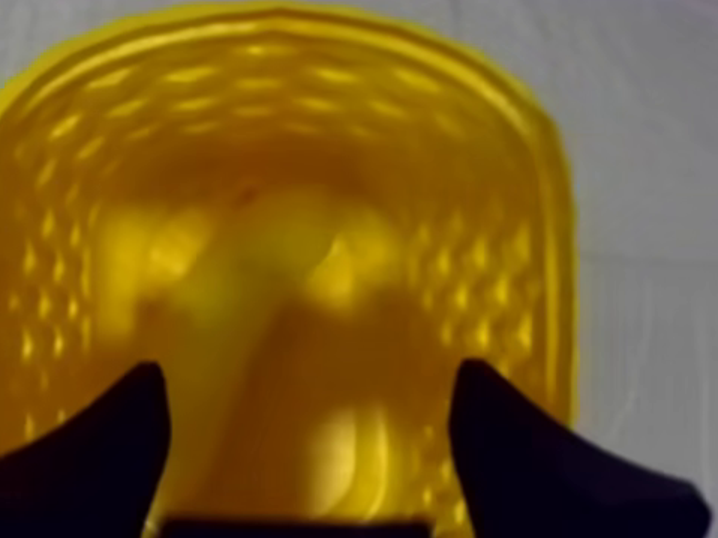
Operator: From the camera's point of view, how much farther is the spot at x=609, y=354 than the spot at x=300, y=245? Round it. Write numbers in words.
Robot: four centimetres
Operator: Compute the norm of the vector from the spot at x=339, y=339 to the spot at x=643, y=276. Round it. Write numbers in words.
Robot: eighteen centimetres
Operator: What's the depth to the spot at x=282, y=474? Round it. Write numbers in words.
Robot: twenty-four centimetres
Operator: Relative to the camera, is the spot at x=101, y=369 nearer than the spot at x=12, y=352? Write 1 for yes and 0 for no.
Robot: 0
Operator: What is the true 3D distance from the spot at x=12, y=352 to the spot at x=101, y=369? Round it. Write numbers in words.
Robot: six centimetres
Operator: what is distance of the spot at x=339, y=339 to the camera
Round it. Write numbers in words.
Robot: twenty-five centimetres
